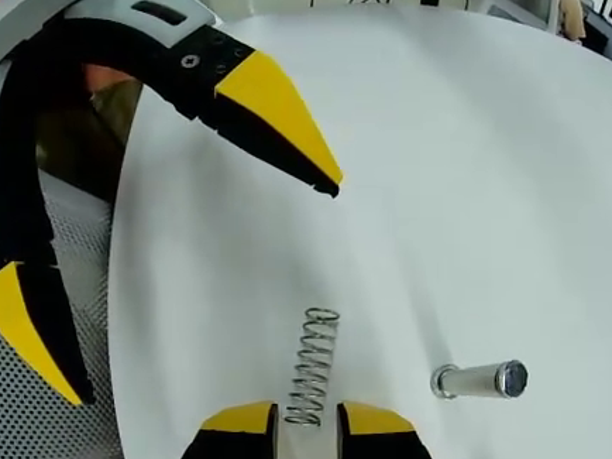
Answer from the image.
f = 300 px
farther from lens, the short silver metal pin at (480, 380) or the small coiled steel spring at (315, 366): the small coiled steel spring
